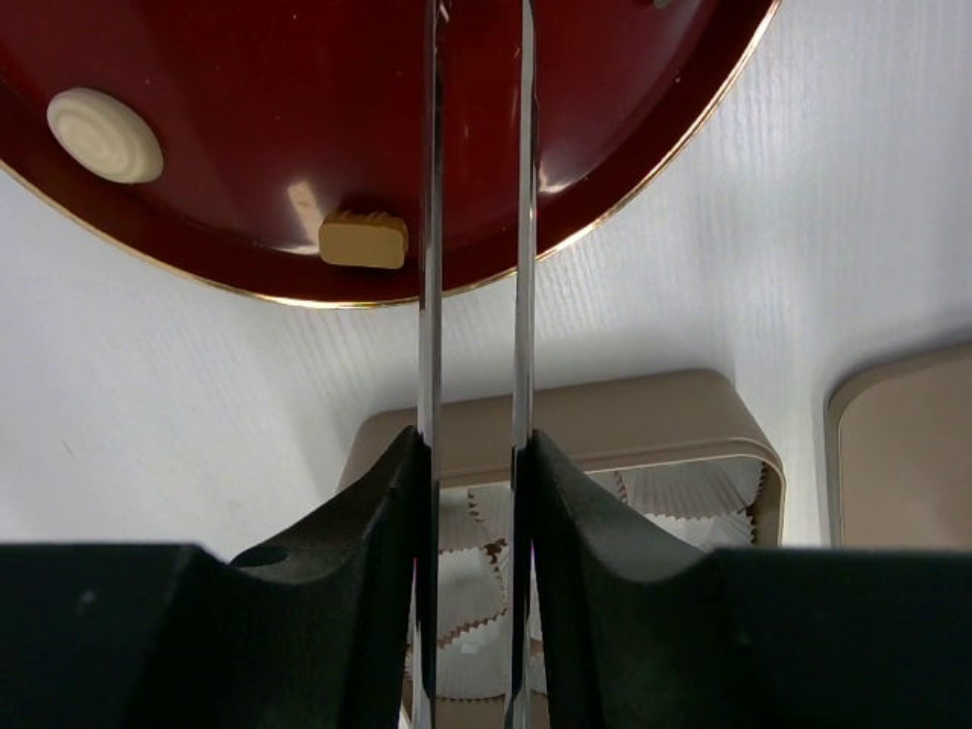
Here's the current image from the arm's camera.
Prompt: To get rid of the cream round candy near (x=93, y=125) with a single half-width crop, which side should I cut away, left or right?
Response: left

Prompt: If the gripper is at the image centre, which way, left or right, must it move in the image to get away from the cream round candy near (x=93, y=125)?
Response: right

